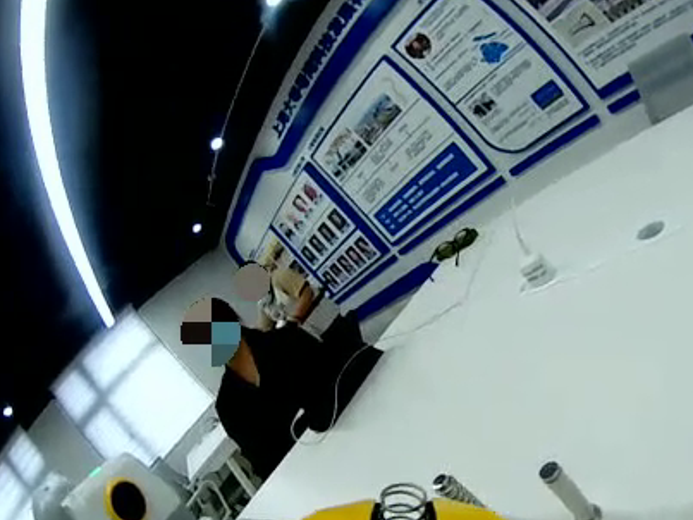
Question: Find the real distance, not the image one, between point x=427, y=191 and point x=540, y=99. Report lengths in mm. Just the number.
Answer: 1093

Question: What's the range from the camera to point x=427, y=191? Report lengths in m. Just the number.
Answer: 2.589

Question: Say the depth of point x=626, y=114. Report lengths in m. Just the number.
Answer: 1.424

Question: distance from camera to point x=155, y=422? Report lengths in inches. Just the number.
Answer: 144.6

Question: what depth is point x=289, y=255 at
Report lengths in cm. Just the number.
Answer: 411.5

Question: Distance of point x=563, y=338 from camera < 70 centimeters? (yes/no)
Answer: Yes

